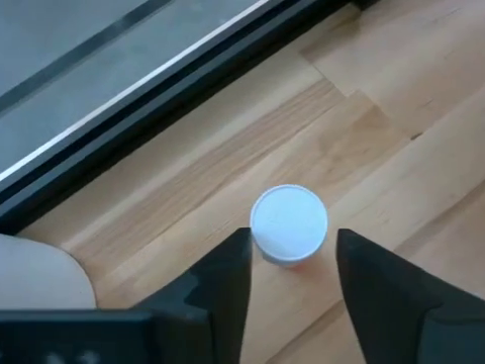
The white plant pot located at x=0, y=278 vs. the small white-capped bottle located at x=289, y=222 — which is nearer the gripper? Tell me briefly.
The small white-capped bottle is nearer.

